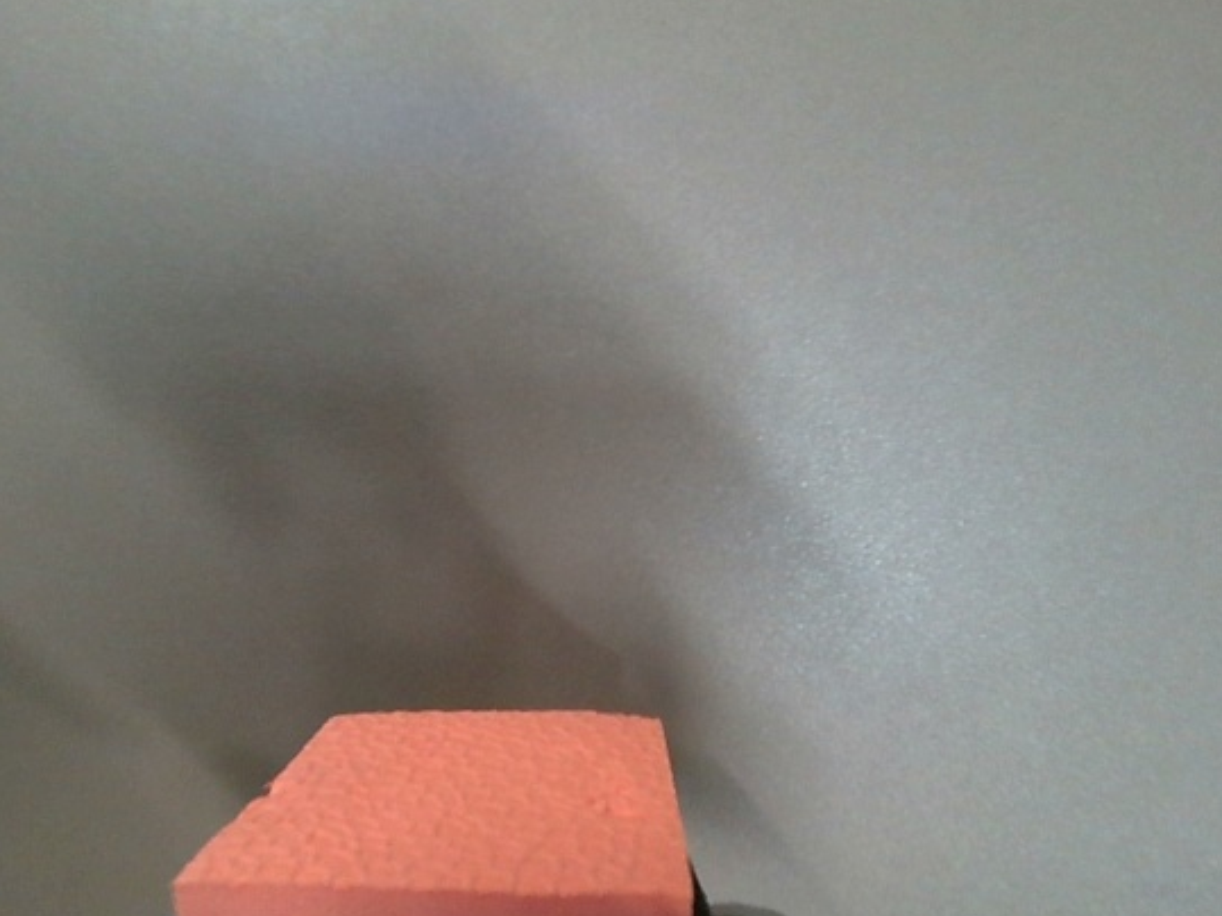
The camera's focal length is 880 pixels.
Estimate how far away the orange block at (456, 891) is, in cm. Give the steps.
Real span ~ 6.1 cm
Endpoints: (175, 891), (690, 891)
Span in the image = 690 - 175 = 515 px
Distance from the camera = focal length * real span / span in the image = 880 * 6.1 / 515 = 10.4 cm
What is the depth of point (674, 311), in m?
0.17
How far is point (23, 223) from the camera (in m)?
0.18
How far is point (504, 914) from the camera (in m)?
0.10
